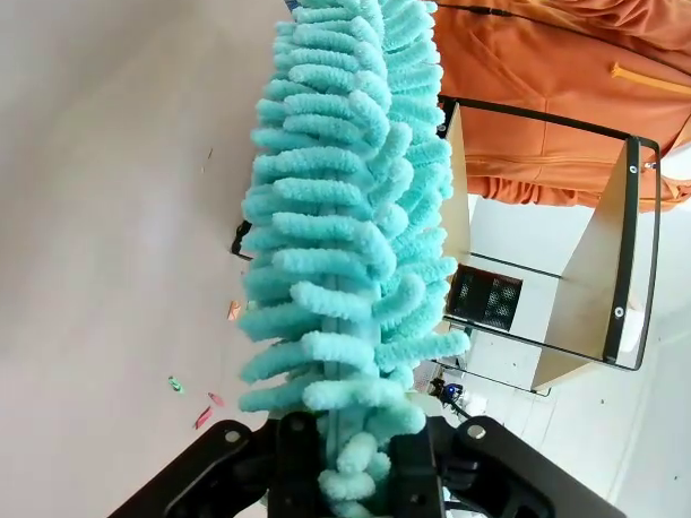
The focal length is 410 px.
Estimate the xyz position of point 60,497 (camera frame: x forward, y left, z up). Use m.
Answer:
(0.228, 0.229, -0.187)

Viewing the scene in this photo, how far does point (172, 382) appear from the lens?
0.346 m

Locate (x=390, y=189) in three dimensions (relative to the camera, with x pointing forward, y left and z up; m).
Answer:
(0.112, -0.013, 0.019)

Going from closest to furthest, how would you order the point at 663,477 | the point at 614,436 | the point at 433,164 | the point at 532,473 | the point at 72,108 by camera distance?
the point at 532,473
the point at 433,164
the point at 72,108
the point at 663,477
the point at 614,436

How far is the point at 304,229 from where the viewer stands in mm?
108

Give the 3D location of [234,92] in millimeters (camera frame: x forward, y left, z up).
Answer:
(344, 101, 153)

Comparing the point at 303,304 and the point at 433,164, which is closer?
the point at 303,304

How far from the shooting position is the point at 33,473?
20.7cm

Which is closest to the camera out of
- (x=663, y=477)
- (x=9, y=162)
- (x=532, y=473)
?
(x=532, y=473)

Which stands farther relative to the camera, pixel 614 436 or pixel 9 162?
pixel 614 436

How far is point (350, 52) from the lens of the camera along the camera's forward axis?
0.122 meters

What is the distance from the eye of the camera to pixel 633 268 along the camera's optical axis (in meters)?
0.285

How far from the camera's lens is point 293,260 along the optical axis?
105 mm

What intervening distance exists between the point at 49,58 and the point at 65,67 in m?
0.014

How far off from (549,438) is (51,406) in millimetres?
3794

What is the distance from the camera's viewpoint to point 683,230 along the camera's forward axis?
89.41 inches

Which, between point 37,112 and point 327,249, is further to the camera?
point 37,112

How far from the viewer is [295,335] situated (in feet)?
0.362

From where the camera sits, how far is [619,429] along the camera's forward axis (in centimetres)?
290.0

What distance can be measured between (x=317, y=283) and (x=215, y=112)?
0.915ft

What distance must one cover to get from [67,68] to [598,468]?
13.422 ft

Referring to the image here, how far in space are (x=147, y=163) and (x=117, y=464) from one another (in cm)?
25.7

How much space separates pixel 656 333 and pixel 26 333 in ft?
14.732
